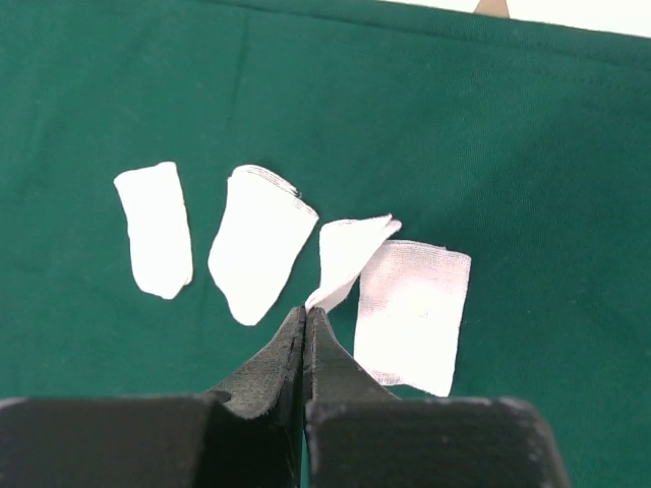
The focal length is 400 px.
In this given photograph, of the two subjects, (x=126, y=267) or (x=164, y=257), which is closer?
(x=164, y=257)

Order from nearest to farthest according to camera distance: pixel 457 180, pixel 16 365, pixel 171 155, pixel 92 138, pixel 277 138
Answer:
pixel 457 180 < pixel 277 138 < pixel 171 155 < pixel 92 138 < pixel 16 365

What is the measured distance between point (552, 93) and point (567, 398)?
0.391 ft

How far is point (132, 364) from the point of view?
271mm

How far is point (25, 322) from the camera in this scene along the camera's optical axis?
1.032ft

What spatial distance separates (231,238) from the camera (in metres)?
0.209

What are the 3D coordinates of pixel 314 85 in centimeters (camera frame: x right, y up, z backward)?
(-0.8, 7.2, -17.5)

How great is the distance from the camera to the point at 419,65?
156 mm

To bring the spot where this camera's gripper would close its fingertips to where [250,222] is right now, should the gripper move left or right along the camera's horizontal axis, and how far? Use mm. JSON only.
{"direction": "left", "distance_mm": 33}

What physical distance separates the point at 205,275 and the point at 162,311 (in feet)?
0.156

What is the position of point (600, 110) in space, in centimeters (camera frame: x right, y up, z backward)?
(9.3, 4.8, -13.6)

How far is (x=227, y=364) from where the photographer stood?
0.234 metres

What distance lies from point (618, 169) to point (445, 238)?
2.56 inches

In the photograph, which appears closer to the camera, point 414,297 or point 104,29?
point 414,297

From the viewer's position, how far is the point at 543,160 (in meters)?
0.146

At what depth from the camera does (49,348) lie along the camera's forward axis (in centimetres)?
30.9

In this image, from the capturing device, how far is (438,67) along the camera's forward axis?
0.154 m

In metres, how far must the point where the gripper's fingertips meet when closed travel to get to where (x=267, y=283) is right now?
0.056

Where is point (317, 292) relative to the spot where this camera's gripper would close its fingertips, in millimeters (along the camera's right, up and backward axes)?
(3, 8, -1)

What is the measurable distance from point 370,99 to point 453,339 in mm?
108

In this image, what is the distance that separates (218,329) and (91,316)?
115 mm

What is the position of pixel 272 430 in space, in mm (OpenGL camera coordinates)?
(-7, -20, -44)

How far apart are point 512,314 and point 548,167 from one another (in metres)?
0.060

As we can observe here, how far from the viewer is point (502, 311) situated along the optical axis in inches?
6.38

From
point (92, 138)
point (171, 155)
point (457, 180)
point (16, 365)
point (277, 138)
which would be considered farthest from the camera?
point (16, 365)

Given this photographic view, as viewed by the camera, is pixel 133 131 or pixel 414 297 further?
pixel 133 131

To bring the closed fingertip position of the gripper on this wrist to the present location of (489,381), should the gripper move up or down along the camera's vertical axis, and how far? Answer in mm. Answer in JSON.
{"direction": "down", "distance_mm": 34}
